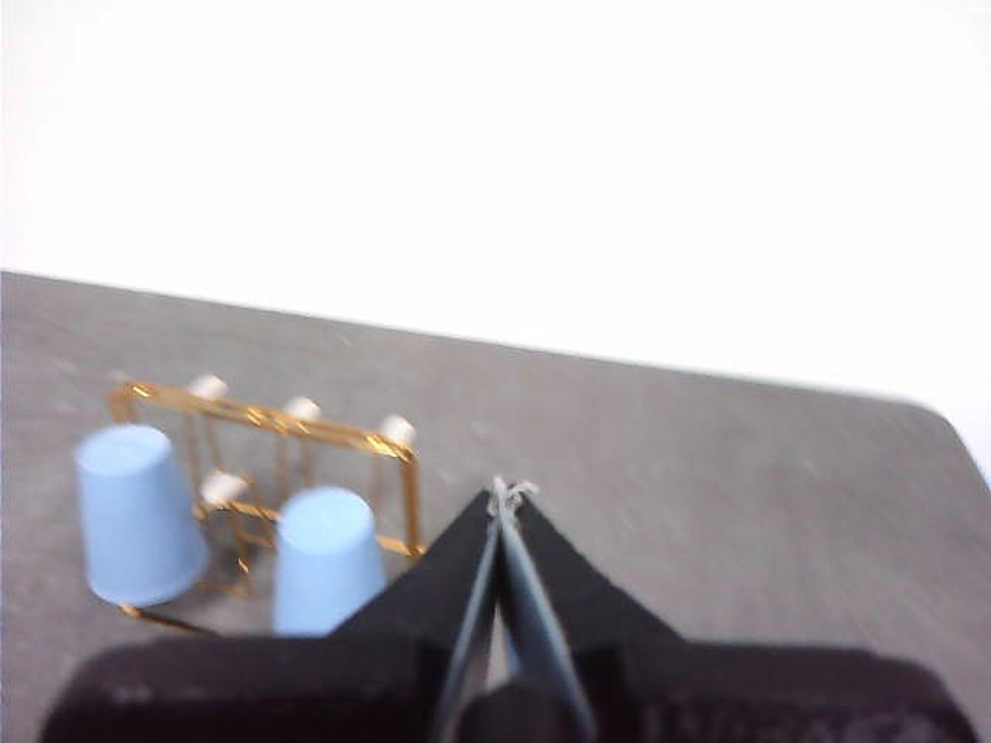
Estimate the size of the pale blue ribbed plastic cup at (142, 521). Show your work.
Actual size ≈ 12.6 cm
Edge pixels: (132, 425), (151, 603)
Size in pixels = √((151 - 132)² + (603 - 425)²) = 179 px
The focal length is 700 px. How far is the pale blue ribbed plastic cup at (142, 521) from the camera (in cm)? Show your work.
Distance = focal length · actual size / size in pixels = 700 · 12.6 / 179 = 49.3 cm
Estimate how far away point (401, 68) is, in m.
0.753
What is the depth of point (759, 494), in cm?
69.7
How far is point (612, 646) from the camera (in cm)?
6.3
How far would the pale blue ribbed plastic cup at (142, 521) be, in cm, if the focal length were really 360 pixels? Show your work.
Distance = focal length · actual size / size in pixels = 360 · 12.6 / 179 = 25.3 cm
